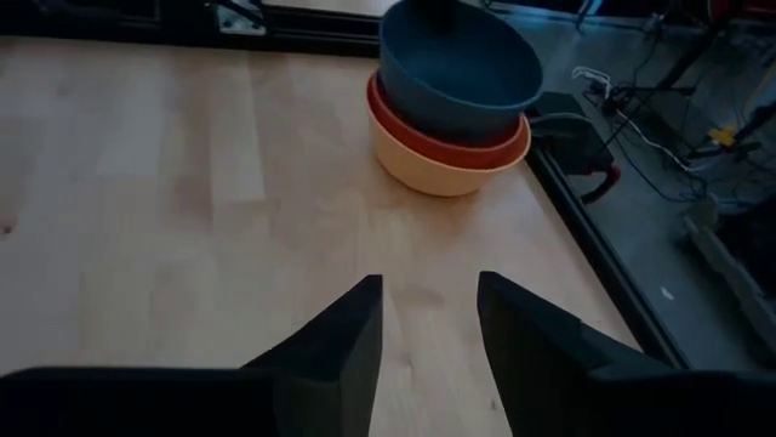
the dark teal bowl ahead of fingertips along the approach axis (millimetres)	336
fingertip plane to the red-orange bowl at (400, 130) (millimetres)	267
